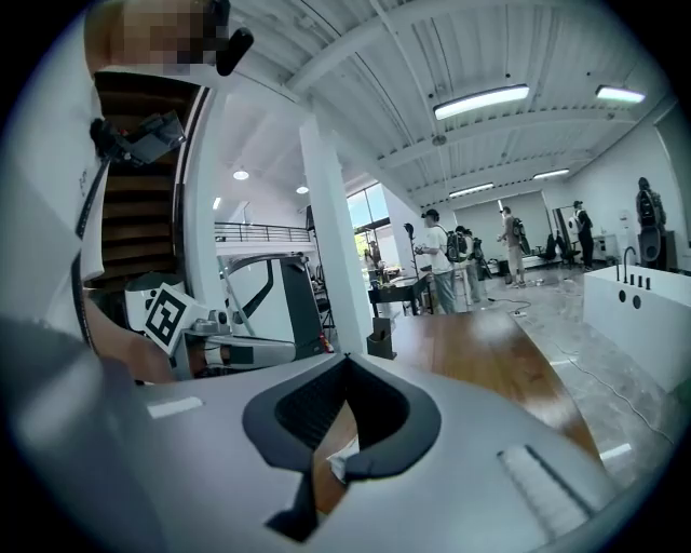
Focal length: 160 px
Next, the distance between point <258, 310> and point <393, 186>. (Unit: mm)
Around 3288 mm.
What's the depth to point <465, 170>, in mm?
I'd estimate 2857 mm.
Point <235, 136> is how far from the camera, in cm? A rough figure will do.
Somewhere near 265 cm.
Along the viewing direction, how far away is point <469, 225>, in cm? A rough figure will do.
The depth is 429 cm.
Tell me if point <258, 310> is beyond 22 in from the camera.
yes
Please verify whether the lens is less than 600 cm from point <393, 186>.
yes
